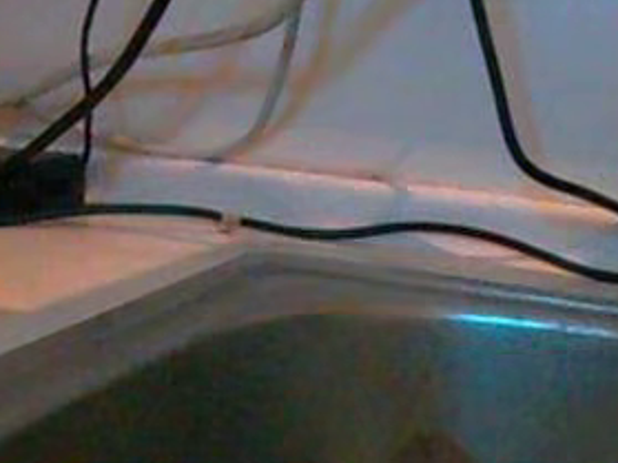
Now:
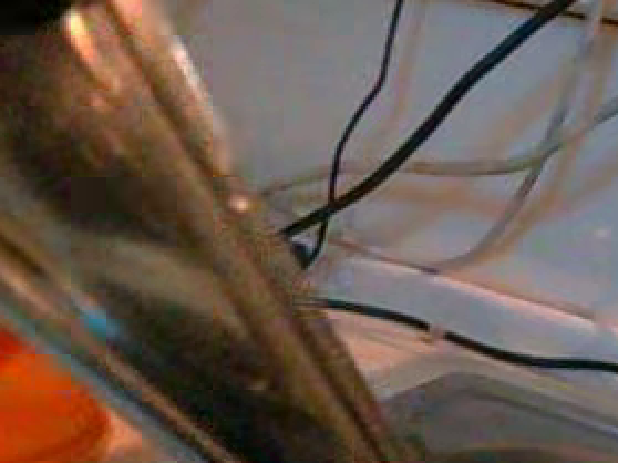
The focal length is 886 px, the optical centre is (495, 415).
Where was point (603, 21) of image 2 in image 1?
out of view
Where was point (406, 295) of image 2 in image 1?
[194, 189]
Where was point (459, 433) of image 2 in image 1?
[255, 305]
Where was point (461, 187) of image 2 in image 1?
[227, 64]
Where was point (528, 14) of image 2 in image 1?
out of view
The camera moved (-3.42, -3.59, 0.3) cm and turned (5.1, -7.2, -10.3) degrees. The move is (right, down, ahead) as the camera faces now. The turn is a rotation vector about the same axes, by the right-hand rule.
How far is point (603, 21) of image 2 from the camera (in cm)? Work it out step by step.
Match in image 1: out of view, so can't triangulate
Depth ~ 46.8 cm
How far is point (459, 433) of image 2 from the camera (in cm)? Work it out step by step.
Match in image 1: (255, 305)
Lens distortion: small
Without the rotation = (255, 305) rotated by (-5.1, 7.2, 10.3) degrees = (388, 356)
Parallax in y = 356 - 433 = -77 px
Pixels from centre = 356 - 415 = -59 px
Depth = (focal length * move down - pixels from centre * move ahead) / parallax = (886 * (-3.59) - (-59) * 0.3) / (-77) = (-3180.74 - (-17.7)) / (-77) = -3163.04 / (-77) = 41.1 cm
